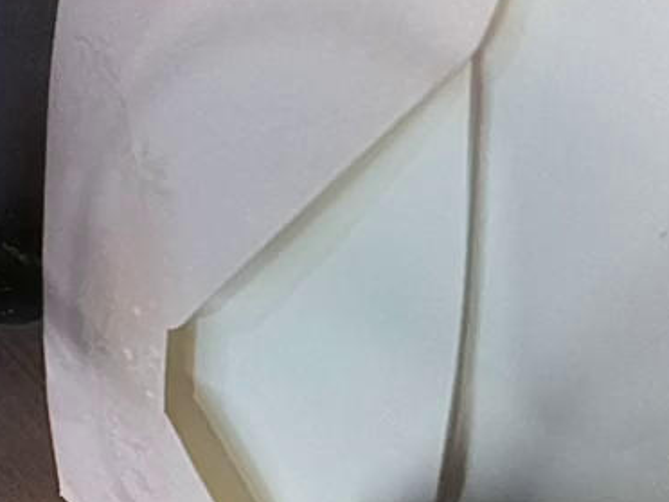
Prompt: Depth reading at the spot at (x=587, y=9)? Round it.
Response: around 0.07 m

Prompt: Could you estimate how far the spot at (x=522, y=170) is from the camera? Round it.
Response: around 0.08 m

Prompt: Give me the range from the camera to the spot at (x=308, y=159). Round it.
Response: around 0.10 m

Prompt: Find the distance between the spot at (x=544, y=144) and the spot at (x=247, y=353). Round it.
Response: around 0.06 m

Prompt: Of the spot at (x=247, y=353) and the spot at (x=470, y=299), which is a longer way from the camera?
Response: the spot at (x=247, y=353)

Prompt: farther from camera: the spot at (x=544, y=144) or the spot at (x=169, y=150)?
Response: the spot at (x=169, y=150)

